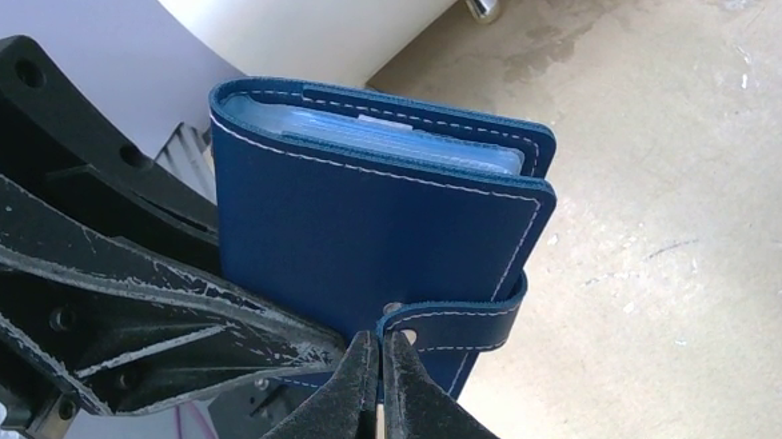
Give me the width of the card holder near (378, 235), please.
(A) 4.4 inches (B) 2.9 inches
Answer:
(B) 2.9 inches
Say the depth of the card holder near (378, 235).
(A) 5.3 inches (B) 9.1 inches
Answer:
(A) 5.3 inches
